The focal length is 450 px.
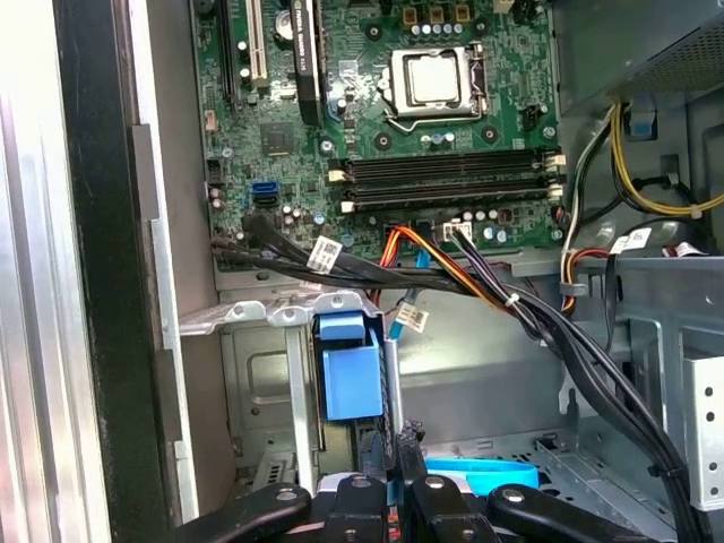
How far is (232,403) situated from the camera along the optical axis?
12.35 inches

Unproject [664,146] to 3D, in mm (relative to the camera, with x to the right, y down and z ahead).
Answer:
(228, -98, 333)

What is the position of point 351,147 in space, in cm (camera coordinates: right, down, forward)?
(-0.7, -8.8, 30.4)

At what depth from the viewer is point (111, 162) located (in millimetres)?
142

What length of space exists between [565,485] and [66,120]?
31.6 cm

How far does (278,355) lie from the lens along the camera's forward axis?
319mm

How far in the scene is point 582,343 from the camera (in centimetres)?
24.5

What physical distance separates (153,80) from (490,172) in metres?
0.222

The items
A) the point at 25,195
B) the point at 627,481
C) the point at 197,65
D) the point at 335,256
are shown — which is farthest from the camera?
the point at 197,65

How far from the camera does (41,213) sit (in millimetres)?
142

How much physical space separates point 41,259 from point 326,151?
0.194 m

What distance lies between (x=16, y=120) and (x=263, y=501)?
13.9cm

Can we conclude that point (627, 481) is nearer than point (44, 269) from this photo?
No

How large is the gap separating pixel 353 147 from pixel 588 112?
17.4 centimetres

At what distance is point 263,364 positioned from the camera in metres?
0.318

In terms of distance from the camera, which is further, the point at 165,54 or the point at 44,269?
the point at 165,54

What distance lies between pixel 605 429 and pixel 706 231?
0.513ft

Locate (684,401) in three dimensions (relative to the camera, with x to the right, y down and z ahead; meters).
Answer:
(0.131, 0.050, 0.179)

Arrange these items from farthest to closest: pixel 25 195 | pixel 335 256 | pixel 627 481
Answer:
1. pixel 627 481
2. pixel 335 256
3. pixel 25 195

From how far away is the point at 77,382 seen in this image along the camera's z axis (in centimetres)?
14.3

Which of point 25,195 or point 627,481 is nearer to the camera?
point 25,195

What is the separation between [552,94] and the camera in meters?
0.316

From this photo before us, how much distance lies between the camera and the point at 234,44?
0.959ft
